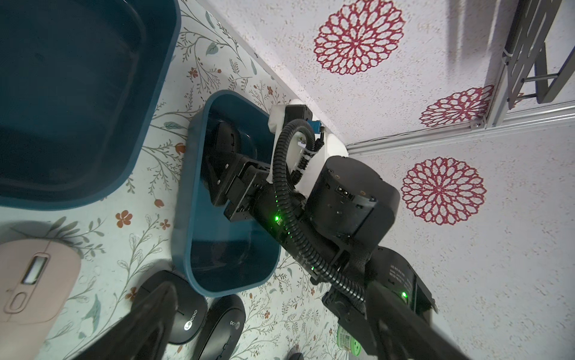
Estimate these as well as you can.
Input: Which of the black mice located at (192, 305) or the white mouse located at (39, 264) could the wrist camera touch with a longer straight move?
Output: the white mouse
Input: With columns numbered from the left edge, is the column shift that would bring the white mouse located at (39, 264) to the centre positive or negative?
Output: positive
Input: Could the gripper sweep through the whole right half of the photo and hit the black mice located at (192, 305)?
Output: no
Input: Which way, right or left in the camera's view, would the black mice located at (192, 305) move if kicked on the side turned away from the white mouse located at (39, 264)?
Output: left
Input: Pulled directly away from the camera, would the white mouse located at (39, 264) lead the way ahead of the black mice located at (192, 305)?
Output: yes
